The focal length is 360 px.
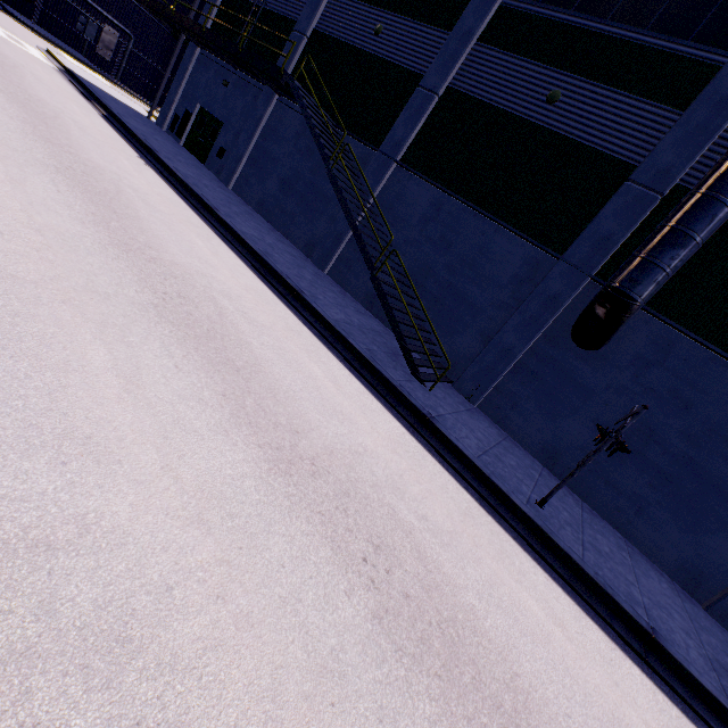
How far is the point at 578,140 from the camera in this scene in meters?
10.7

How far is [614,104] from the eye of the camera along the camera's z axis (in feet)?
33.6

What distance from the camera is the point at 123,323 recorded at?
460cm

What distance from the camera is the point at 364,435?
608 cm

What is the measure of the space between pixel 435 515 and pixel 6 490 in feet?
15.5

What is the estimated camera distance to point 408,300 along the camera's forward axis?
43.1 feet

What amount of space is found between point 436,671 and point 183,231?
390 inches

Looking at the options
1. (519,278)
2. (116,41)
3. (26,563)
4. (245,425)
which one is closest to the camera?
(26,563)

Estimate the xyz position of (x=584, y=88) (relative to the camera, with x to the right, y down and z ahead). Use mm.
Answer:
(6444, -8075, 10656)

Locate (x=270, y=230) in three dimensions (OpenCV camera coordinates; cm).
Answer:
(-401, -571, 1556)

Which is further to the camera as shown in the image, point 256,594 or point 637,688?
point 637,688

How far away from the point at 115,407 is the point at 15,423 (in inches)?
29.4

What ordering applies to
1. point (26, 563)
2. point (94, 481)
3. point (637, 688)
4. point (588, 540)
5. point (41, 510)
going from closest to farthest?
point (26, 563), point (41, 510), point (94, 481), point (637, 688), point (588, 540)

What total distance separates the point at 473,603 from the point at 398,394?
456cm

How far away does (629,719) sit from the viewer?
168 inches

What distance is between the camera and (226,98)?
19016 mm

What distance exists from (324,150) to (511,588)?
12.7 m

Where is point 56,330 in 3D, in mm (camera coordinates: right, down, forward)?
(-3223, -351, 3812)

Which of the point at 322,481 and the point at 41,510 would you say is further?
the point at 322,481

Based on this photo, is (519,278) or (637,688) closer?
(637,688)

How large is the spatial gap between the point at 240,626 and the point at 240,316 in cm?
539

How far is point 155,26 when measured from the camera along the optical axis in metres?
32.3

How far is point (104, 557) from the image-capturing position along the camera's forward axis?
241 cm
